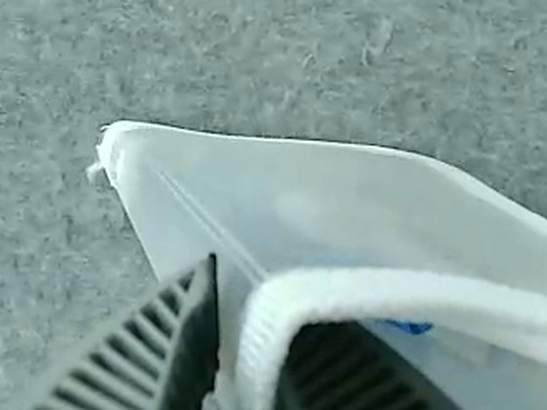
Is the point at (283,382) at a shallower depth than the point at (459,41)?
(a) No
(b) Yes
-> b
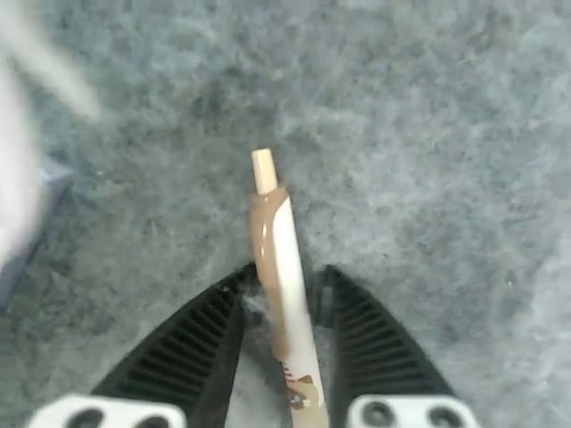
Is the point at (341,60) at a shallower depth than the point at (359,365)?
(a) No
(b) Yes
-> a
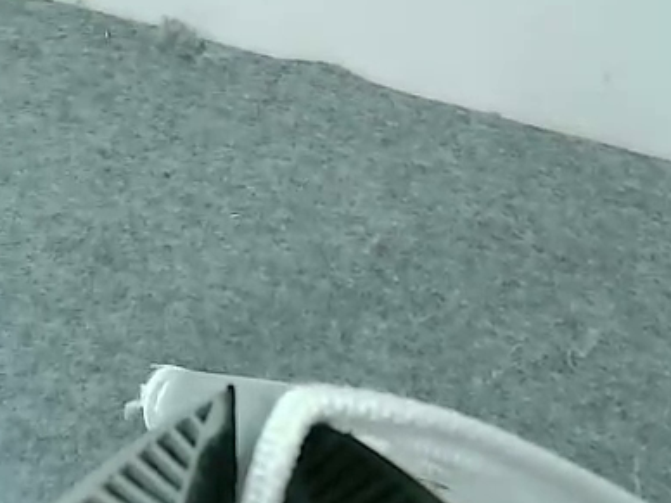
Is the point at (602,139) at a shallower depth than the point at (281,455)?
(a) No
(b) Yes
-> a
